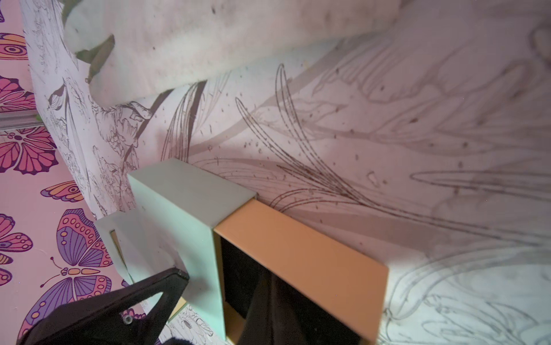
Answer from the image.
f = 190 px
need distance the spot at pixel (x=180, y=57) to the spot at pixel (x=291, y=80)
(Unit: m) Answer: 0.061
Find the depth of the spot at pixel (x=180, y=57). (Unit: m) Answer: 0.101
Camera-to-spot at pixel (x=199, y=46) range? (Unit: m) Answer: 0.090
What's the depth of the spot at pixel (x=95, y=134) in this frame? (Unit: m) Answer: 0.273
